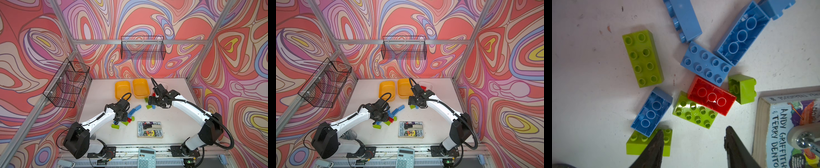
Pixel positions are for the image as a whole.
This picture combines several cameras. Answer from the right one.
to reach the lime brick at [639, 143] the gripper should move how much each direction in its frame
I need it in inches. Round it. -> left: 3; down: 2; forward: 1
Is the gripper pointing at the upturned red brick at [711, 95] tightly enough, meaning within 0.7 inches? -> No
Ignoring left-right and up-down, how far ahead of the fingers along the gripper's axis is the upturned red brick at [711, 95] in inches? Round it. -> 2
